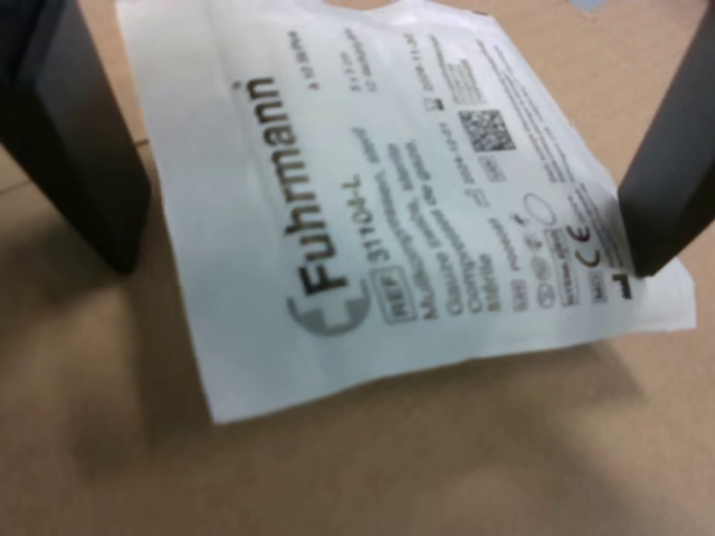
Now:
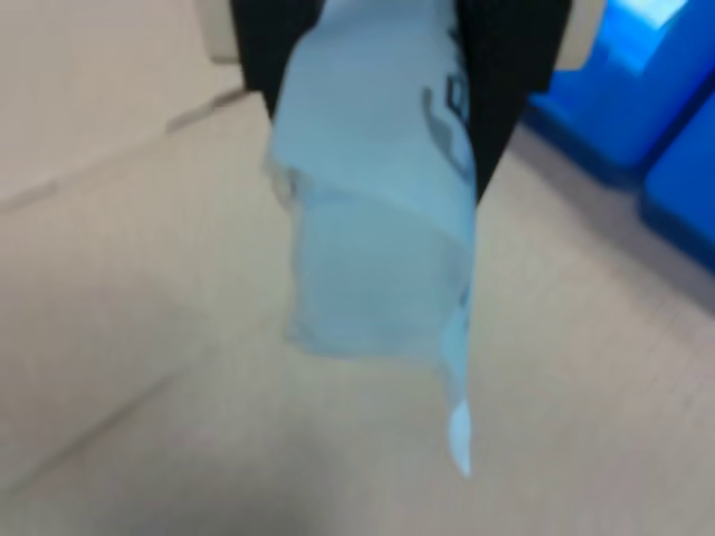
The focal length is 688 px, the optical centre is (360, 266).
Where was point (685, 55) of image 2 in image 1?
out of view
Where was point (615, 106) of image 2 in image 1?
out of view
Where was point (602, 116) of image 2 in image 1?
out of view
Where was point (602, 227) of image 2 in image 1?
out of view
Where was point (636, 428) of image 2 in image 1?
out of view
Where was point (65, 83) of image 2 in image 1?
out of view
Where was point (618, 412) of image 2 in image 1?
out of view
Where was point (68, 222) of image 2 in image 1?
out of view
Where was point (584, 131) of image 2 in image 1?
out of view
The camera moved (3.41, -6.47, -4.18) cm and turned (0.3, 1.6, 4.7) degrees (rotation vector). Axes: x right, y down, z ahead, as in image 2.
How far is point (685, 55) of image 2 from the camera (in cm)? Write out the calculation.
Same point in image 1: out of view, so can't triangulate
Depth by eye ≈ 22.7 cm
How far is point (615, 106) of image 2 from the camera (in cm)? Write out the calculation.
Same point in image 1: out of view, so can't triangulate
Depth by eye ≈ 25.6 cm
